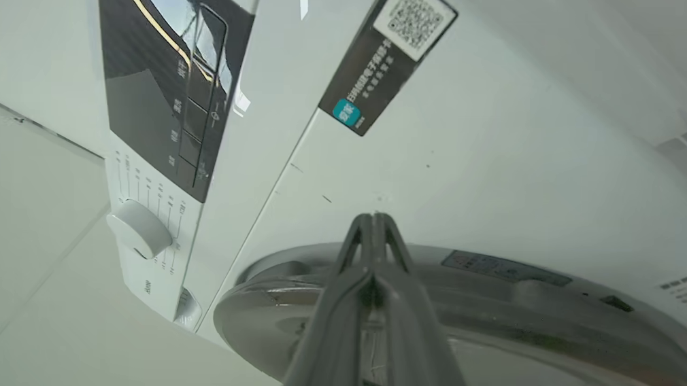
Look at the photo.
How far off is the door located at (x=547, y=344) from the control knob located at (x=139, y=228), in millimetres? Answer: ~329 mm.
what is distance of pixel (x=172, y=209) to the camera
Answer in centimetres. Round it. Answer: ~29 cm.
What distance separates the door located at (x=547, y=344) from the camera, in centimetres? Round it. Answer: ~17 cm.
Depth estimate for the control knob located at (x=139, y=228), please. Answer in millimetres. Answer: ~313 mm.
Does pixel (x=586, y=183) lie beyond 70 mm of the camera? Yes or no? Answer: Yes.
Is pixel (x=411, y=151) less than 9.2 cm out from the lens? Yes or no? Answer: No.
